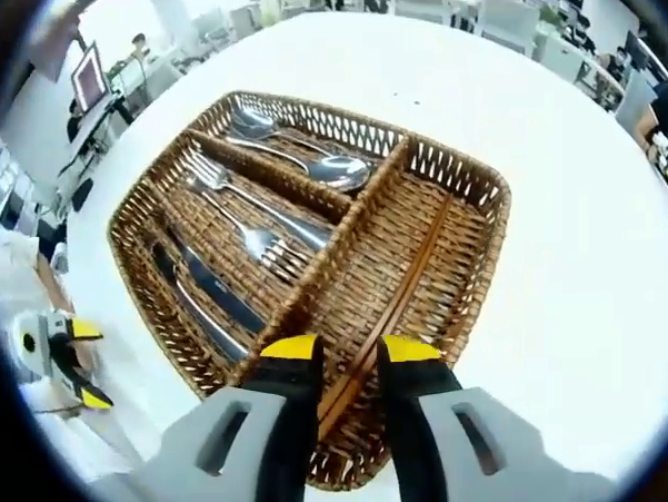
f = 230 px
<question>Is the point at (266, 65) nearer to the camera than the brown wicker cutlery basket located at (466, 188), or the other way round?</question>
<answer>brown wicker cutlery basket located at (466, 188)</answer>
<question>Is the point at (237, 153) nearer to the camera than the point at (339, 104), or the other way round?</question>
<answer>point at (237, 153)</answer>
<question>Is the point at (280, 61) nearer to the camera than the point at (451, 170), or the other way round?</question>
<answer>point at (451, 170)</answer>
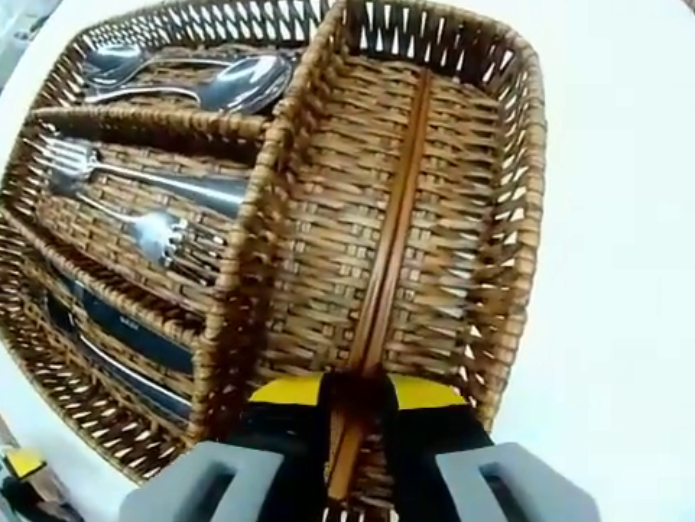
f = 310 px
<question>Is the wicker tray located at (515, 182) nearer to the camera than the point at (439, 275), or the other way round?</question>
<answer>wicker tray located at (515, 182)</answer>
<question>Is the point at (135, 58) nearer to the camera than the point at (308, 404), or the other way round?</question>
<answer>point at (308, 404)</answer>
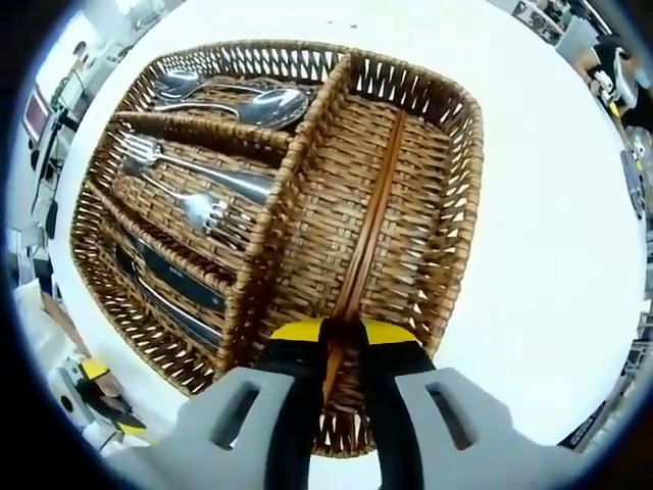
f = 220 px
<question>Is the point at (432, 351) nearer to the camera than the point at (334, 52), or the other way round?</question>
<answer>point at (432, 351)</answer>
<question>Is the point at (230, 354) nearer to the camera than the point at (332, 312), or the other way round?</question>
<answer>point at (230, 354)</answer>
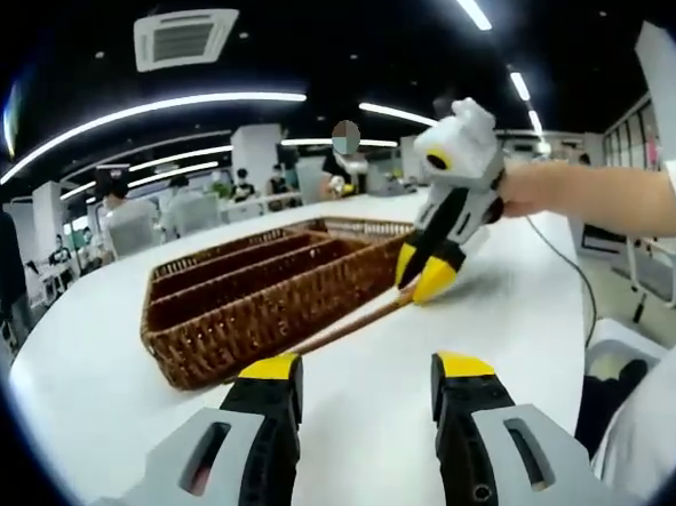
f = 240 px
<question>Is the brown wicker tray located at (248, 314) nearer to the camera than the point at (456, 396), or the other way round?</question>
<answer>point at (456, 396)</answer>
